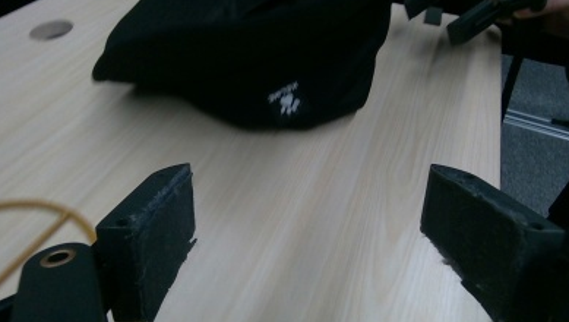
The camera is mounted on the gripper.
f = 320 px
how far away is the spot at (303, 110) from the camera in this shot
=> approx. 28.1 cm
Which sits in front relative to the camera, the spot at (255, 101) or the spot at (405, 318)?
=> the spot at (405, 318)
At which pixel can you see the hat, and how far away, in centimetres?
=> (264, 46), 25.7 cm
